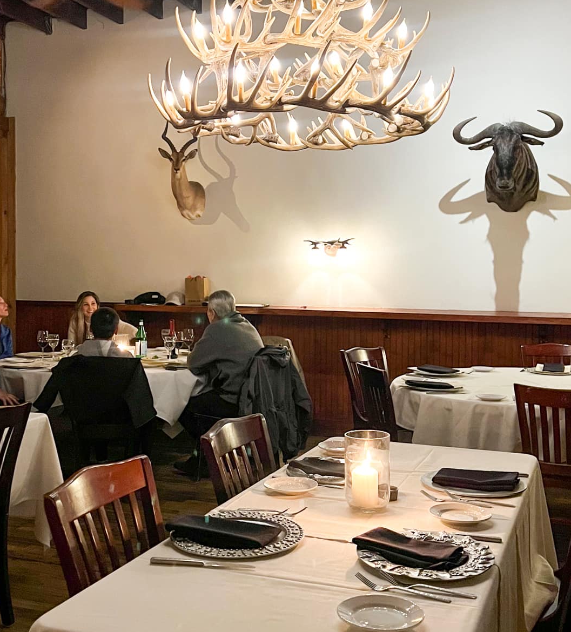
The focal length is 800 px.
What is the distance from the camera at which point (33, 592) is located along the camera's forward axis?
12.2 ft

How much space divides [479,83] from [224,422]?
502cm

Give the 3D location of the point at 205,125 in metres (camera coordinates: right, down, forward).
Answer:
(-0.46, -1.10, 4.60)

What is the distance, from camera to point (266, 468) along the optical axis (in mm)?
2945

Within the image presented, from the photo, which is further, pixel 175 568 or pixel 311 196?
pixel 311 196

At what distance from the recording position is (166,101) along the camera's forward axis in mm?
4070

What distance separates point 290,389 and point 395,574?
3674 mm

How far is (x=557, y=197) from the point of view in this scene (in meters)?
6.62

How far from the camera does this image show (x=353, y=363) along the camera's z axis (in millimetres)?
5035

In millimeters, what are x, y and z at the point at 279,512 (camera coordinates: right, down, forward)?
(-17, 538, 2229)

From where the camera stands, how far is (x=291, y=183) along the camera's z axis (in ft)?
24.4

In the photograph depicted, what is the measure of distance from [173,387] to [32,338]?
3621 millimetres

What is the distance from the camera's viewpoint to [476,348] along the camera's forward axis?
6665 millimetres

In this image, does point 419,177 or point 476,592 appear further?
point 419,177

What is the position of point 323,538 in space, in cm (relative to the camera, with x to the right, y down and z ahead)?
(10, 56, 206)

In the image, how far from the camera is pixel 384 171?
23.4 feet

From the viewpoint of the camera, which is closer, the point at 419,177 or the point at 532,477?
the point at 532,477

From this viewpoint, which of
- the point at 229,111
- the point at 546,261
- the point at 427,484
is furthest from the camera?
the point at 546,261

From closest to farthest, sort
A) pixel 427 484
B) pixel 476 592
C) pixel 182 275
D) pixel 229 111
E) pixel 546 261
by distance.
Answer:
pixel 476 592 → pixel 427 484 → pixel 229 111 → pixel 546 261 → pixel 182 275

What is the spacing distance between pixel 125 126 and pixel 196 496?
168 inches

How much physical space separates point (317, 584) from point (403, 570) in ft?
0.66

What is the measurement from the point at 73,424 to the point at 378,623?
3.98 metres

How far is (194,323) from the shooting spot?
759 centimetres
